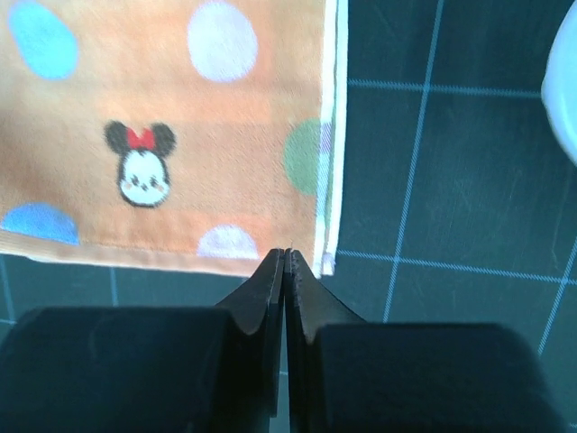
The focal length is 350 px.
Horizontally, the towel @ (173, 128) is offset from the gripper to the left.
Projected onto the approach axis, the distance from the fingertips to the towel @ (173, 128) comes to 10.7 centimetres.
